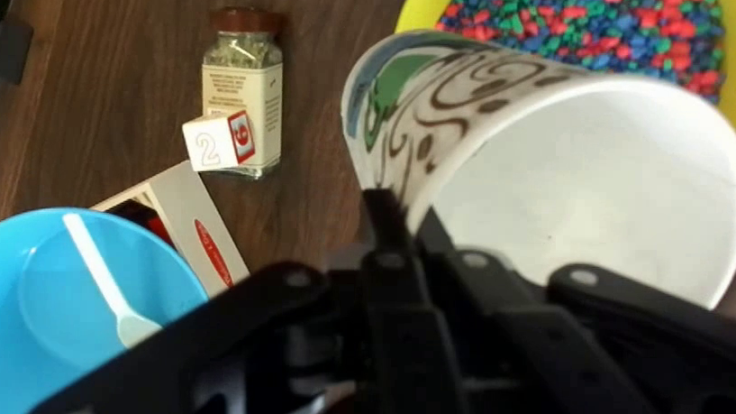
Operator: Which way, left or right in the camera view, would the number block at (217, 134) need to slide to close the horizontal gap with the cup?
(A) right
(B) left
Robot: (A) right
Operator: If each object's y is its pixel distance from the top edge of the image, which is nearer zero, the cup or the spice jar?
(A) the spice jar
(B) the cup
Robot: (A) the spice jar
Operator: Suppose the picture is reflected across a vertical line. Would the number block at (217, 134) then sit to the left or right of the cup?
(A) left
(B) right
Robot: (B) right
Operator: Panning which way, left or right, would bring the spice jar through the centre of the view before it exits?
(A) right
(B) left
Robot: (B) left
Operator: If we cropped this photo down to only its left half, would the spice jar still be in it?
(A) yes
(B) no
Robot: (A) yes
